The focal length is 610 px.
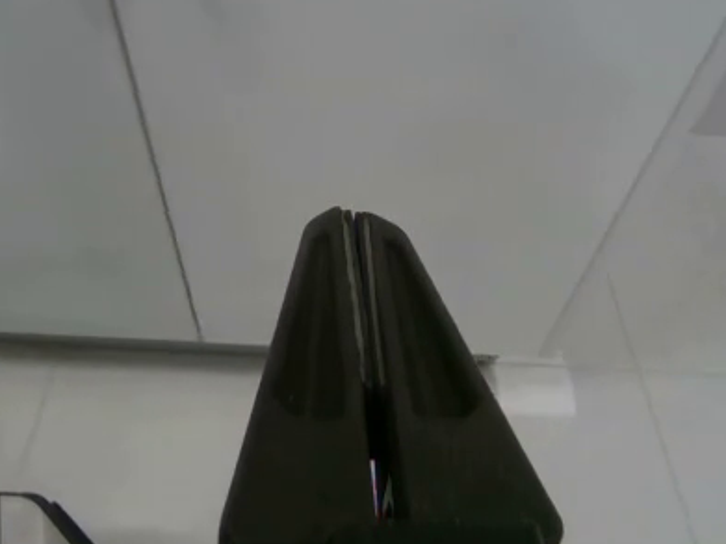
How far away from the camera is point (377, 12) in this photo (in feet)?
1.36

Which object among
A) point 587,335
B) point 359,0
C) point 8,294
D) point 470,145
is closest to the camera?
point 359,0

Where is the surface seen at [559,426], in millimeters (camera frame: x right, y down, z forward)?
(240, 190, 780)

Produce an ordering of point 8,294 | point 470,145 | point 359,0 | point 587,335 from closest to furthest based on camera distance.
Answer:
point 359,0
point 470,145
point 8,294
point 587,335

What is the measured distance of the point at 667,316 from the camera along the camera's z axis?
895 mm

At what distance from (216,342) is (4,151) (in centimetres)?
34.8

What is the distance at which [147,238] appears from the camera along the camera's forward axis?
58.8cm

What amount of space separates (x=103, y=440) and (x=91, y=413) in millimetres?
41

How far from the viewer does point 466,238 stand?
610 millimetres

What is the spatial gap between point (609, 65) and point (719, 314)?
1.914ft

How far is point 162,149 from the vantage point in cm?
50.1

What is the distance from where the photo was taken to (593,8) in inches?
16.62

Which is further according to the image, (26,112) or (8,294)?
(8,294)

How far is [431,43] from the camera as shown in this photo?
0.44m

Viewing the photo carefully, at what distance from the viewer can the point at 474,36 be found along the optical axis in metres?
0.43

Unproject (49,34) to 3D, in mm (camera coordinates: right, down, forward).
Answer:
(-223, -169, 410)

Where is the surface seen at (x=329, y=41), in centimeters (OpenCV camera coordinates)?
(-2.4, -16.5, 43.1)

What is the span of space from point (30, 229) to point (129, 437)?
0.29 meters

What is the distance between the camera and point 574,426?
78.2 cm

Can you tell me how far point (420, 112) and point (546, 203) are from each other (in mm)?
164

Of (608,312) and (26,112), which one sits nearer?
(26,112)

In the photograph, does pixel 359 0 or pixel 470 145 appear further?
pixel 470 145

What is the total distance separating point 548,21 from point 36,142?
0.41m
